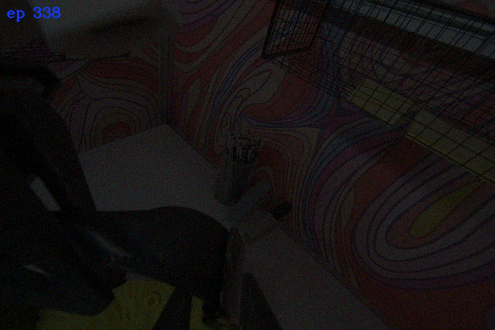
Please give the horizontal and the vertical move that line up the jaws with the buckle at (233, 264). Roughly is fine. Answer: right: 7mm, up: 1mm
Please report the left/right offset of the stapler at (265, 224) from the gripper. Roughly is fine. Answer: right: 113mm
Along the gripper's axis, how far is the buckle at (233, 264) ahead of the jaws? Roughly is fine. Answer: approx. 10mm
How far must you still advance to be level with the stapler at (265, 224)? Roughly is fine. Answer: approx. 333mm
